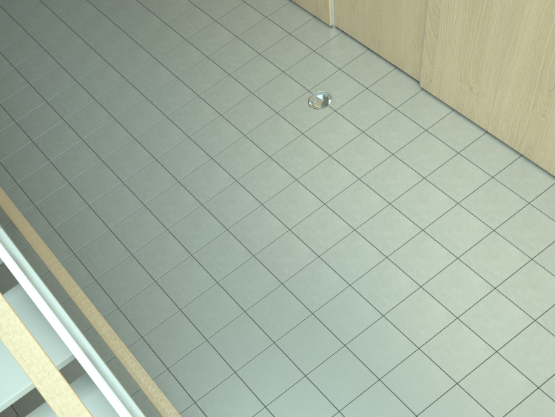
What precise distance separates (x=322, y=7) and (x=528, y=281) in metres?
2.99

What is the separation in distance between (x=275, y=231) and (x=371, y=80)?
1586 millimetres

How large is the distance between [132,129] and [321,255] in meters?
2.06

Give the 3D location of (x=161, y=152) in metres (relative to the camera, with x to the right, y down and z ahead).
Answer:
(-0.92, -0.42, 5.28)

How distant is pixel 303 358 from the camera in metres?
3.92

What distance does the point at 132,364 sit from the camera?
10.1 feet

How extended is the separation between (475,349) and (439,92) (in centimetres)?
213

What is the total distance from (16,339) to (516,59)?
3.68 meters

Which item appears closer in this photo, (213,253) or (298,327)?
(298,327)

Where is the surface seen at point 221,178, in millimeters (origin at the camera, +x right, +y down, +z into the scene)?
(-425, -209, 5017)

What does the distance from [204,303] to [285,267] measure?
609 mm

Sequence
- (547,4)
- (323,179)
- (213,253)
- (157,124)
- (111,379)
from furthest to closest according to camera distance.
(157,124), (323,179), (213,253), (547,4), (111,379)

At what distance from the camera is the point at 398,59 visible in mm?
5445

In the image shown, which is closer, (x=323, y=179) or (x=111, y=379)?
(x=111, y=379)

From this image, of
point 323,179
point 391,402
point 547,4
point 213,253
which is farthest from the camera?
point 323,179

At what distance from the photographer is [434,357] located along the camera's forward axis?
3.82 m

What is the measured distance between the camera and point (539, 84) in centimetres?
435

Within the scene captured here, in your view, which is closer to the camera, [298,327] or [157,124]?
[298,327]

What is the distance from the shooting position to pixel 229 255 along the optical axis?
4538mm

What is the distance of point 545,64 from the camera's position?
4253mm

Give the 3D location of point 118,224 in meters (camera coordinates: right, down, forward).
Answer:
(-1.20, 0.11, 4.87)

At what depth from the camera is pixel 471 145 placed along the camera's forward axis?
16.1 feet

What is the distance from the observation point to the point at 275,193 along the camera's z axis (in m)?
4.85
